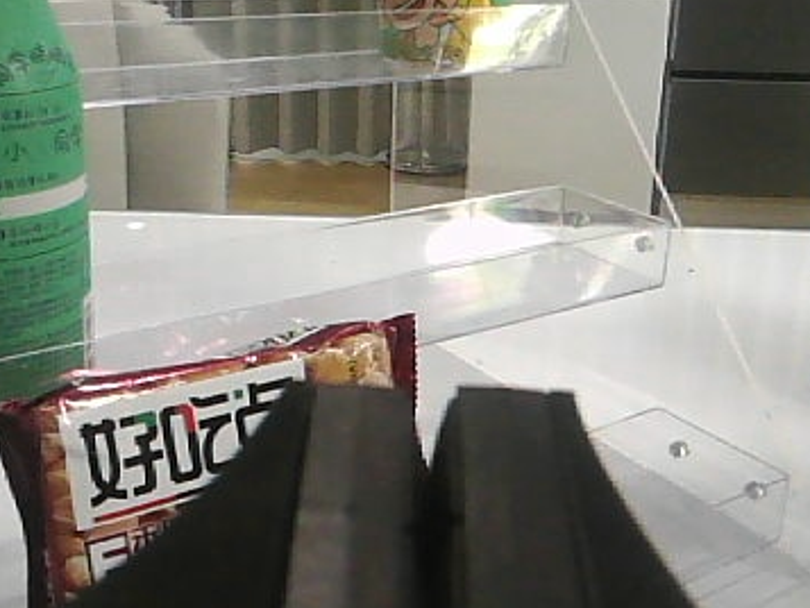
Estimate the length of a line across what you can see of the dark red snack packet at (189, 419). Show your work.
Physical span ≈ 12.8 cm
Edges: (18, 510), (373, 322)
Span in the image = √((373 - 18)² + (510 - 322)²) = 402 px
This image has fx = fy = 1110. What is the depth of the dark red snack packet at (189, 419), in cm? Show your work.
Distance from the camera = focal length × physical span / span in the image = 1110 × 12.8 / 402 = 35.3 cm
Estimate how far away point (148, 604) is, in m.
0.076
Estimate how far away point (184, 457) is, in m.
0.342
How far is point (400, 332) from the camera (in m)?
0.399
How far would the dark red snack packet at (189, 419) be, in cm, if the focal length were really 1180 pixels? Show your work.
Distance from the camera = focal length × physical span / span in the image = 1180 × 12.8 / 402 = 37.6 cm
